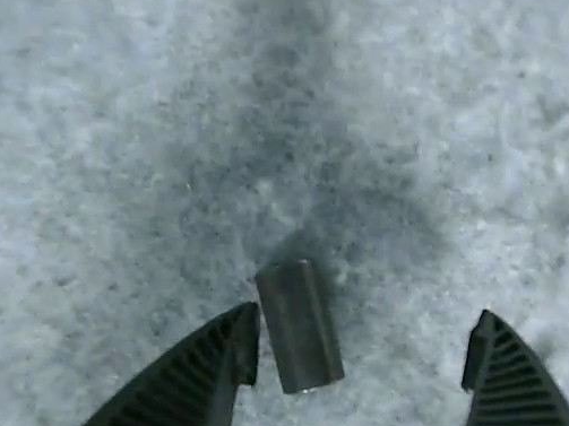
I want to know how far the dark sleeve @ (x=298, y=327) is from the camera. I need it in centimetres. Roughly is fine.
14

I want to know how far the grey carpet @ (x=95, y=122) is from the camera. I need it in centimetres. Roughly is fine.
16

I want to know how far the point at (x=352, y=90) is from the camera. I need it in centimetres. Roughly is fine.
17

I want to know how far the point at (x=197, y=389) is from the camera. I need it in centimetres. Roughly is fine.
10

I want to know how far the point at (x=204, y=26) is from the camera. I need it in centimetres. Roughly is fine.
17

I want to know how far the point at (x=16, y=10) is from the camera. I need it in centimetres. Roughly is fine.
16

